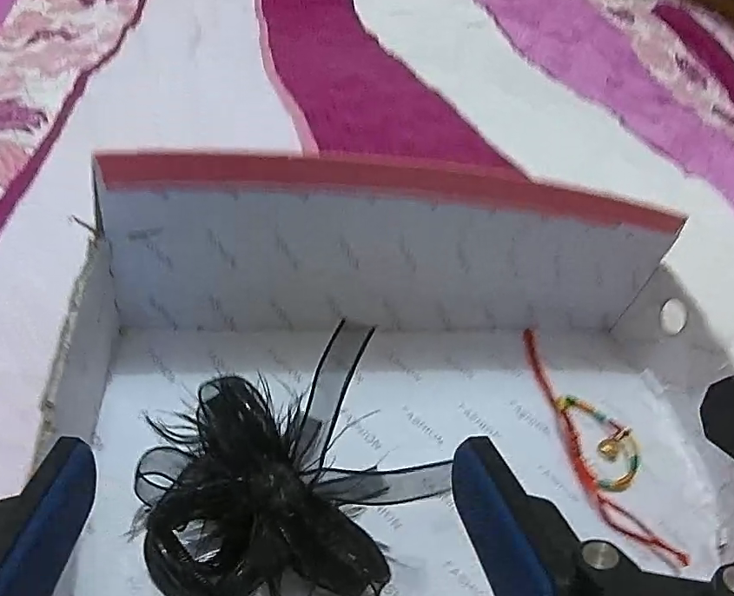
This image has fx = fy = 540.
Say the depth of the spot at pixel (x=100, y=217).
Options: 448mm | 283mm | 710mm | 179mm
179mm

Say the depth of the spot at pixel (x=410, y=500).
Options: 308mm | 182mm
182mm

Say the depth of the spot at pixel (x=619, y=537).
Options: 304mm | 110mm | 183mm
183mm

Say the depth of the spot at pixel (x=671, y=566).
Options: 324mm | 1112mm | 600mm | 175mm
175mm

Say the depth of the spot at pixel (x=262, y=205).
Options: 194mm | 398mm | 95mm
194mm

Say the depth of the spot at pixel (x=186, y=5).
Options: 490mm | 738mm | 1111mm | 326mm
738mm

